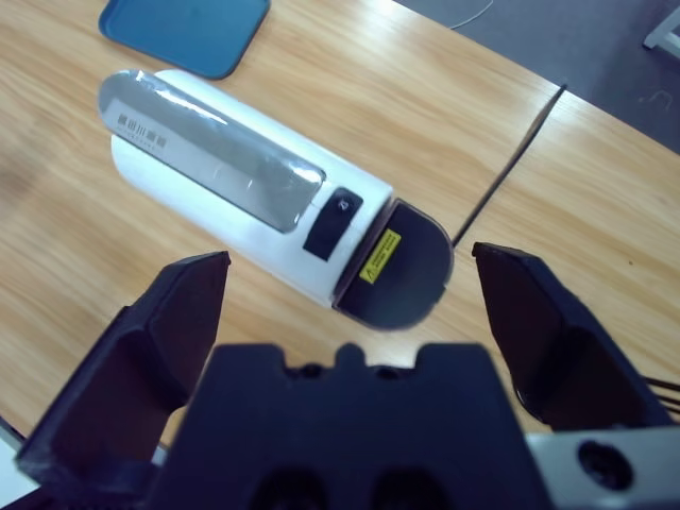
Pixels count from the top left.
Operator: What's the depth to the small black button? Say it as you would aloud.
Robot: eight inches
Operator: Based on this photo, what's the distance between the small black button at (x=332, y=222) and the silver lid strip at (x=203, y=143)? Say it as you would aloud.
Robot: four inches
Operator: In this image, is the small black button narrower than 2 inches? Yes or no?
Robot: yes
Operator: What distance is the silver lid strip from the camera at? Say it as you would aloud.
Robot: eight inches
